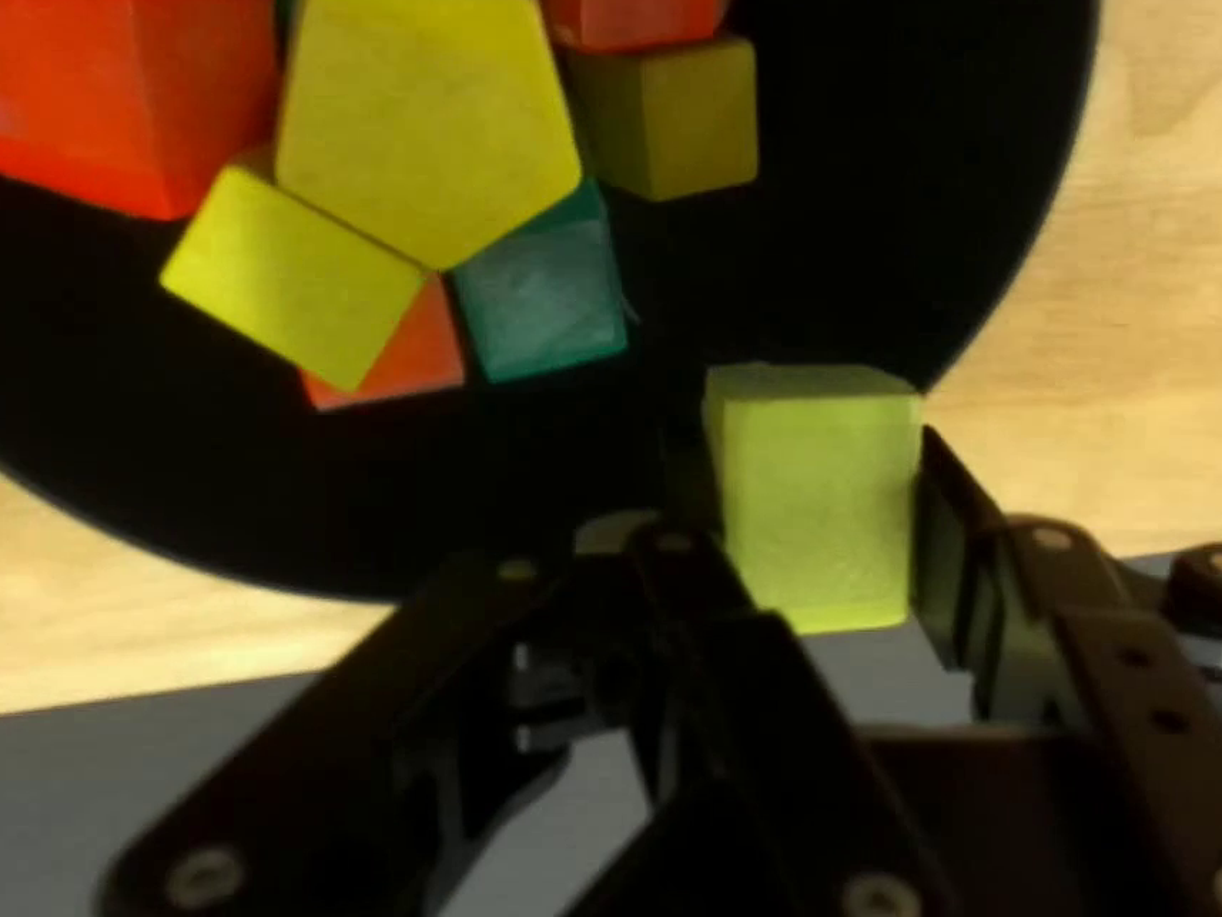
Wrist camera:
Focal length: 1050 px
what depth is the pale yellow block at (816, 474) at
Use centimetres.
Approx. 15.2 cm.

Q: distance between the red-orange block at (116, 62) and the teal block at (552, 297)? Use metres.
Approx. 0.072 m.

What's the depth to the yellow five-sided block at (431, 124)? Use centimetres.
Approx. 12.6 cm.

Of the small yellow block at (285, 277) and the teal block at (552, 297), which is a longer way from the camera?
The teal block.

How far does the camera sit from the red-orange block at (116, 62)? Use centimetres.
Approx. 13.8 cm.

